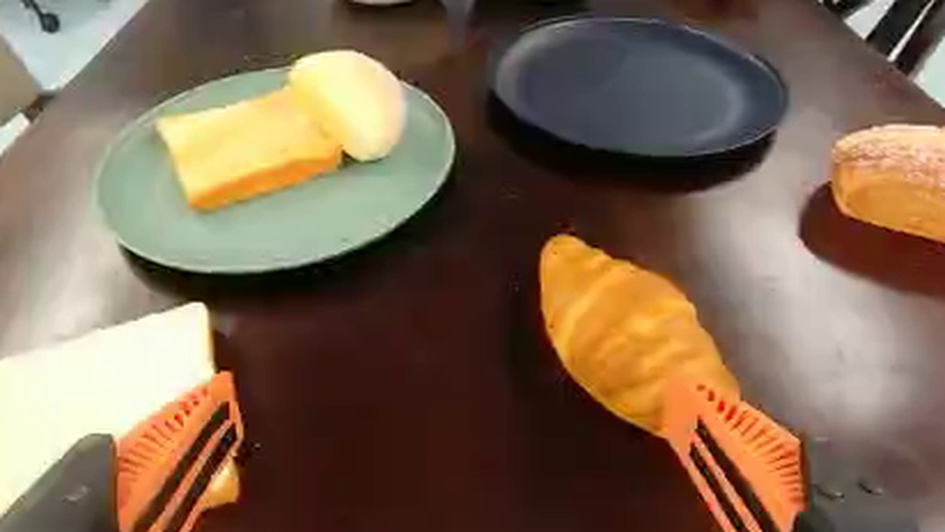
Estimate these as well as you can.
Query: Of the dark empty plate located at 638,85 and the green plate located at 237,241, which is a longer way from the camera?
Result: dark empty plate
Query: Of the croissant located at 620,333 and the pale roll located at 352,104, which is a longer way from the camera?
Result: pale roll
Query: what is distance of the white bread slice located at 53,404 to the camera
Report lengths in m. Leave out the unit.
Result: 0.260
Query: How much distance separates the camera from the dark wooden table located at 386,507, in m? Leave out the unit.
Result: 0.245
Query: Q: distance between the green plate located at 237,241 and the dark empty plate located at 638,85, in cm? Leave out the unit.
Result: 37.3
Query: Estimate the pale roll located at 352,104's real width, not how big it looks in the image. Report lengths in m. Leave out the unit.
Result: 0.064
